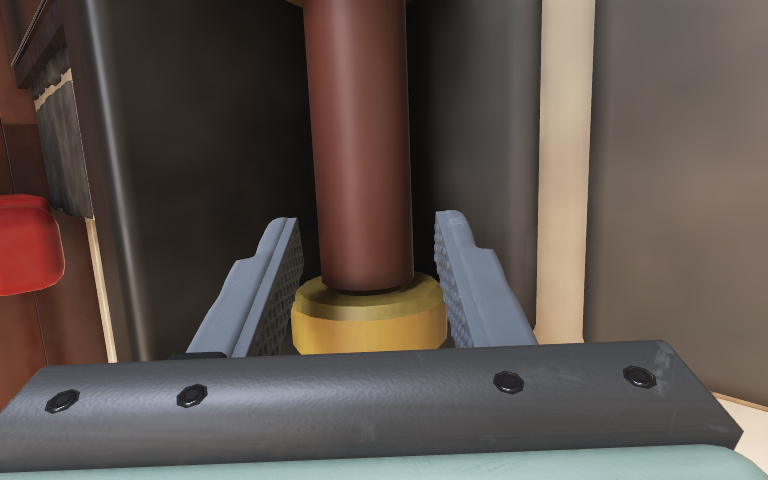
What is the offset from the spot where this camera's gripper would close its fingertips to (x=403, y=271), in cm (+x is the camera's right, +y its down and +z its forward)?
(1.4, 1.4, 1.3)

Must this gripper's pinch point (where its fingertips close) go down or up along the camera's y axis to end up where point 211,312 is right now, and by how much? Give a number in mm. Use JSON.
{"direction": "down", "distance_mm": 19}

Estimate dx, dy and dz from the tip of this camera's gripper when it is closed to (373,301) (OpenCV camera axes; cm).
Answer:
(0.2, 2.4, 0.3)

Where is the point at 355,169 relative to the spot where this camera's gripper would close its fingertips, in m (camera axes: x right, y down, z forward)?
(-0.005, -0.025, -0.001)

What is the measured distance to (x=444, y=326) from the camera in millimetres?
180

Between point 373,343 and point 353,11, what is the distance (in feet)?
0.387

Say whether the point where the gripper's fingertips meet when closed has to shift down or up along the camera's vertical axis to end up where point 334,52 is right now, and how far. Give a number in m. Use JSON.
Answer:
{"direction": "up", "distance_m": 0.066}

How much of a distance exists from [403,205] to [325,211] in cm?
3.1

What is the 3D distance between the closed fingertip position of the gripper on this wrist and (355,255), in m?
0.010

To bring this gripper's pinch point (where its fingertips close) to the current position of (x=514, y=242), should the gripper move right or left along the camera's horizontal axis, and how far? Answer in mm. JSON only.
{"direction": "right", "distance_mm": 60}

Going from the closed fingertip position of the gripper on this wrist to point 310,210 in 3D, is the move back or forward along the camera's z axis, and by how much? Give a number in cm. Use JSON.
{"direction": "forward", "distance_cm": 4.2}

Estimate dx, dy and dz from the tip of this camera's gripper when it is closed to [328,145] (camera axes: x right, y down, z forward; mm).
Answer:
(-15, -35, 1)

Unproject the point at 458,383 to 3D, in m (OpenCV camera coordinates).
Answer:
(0.012, 0.023, 0.070)

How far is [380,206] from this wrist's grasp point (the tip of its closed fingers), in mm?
13

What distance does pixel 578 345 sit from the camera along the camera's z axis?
0.076m

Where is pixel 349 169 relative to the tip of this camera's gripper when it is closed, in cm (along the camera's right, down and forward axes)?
(-0.7, -2.5, -0.1)

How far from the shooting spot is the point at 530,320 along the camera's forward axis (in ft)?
0.612

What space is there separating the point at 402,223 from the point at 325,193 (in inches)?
1.27

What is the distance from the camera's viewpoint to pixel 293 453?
6.1cm

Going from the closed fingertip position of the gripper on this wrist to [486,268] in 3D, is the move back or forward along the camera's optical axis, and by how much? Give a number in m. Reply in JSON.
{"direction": "back", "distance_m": 0.042}
